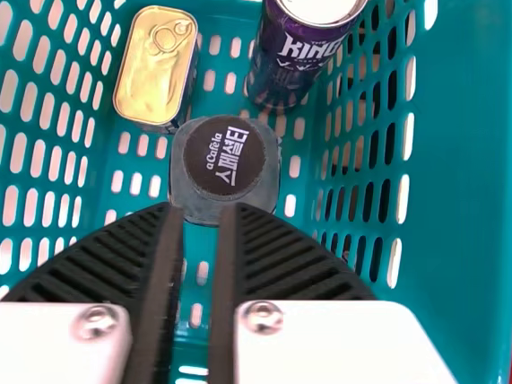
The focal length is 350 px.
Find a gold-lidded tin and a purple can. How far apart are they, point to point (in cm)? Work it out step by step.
Gold-lidded tin: pixel (155, 64), depth: about 28.5 cm
Purple can: pixel (298, 47), depth: about 20.2 cm
Gap in the image plane: about 10.1 cm
Depth gap = 28.5 - 20.2 = 8.3 cm
Total distance = sqrt(gap in the image plane^2 + depth gap^2) = sqrt(10.1^2 + 8.3^2) = 13.1 cm
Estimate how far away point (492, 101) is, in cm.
13.4
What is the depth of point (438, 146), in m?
0.161
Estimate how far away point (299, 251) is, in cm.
9.8
